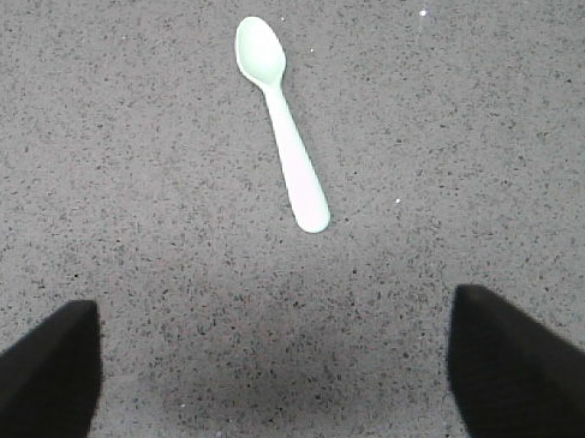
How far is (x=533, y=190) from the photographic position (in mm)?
387

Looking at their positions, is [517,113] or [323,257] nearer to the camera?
[323,257]

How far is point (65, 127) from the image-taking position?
38.5 centimetres

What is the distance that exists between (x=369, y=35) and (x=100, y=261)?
9.45 inches

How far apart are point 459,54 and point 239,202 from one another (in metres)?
0.189

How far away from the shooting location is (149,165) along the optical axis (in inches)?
14.93

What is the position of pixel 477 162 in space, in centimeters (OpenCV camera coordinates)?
(12.0, -3.7, 39.2)

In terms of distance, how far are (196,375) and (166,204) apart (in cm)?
10.4

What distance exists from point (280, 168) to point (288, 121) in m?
0.031

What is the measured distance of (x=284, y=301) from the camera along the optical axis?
35.6 centimetres

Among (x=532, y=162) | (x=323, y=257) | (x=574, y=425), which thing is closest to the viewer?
(x=574, y=425)

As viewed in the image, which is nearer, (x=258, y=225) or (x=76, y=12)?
(x=258, y=225)

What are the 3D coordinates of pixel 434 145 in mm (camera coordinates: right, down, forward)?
(93, -48, 394)

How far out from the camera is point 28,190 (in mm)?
369

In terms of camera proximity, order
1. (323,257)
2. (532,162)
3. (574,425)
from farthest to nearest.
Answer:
(532,162), (323,257), (574,425)

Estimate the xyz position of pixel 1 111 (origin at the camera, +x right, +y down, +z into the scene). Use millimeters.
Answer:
(-192, -71, 386)

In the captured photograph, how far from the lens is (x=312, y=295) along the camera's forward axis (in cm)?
35.8

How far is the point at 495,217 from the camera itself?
0.380 m

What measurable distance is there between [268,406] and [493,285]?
0.151 meters

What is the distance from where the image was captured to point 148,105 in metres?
0.393

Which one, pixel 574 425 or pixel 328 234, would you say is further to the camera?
pixel 328 234

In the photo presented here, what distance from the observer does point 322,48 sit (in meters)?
0.416

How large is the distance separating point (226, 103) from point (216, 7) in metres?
0.080
